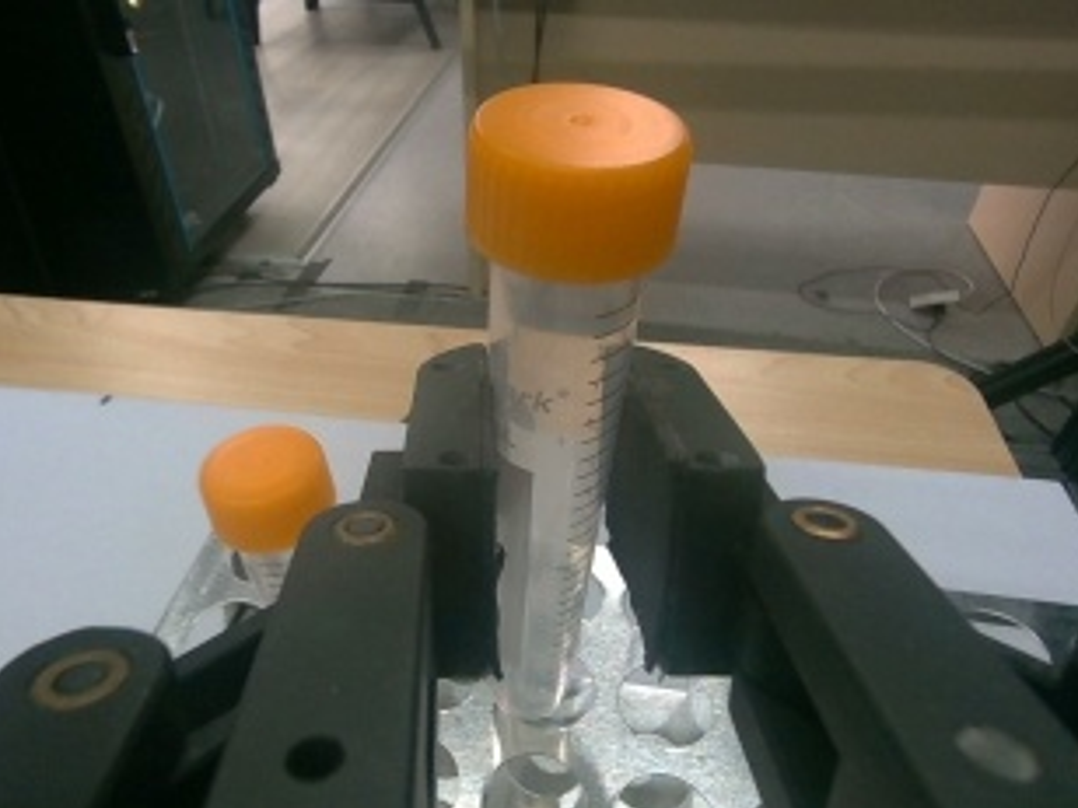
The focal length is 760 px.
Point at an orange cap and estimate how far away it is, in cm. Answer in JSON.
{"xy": [575, 148], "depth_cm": 5.9}
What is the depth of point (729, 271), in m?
1.75
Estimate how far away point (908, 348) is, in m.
1.52
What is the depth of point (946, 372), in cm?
38.0
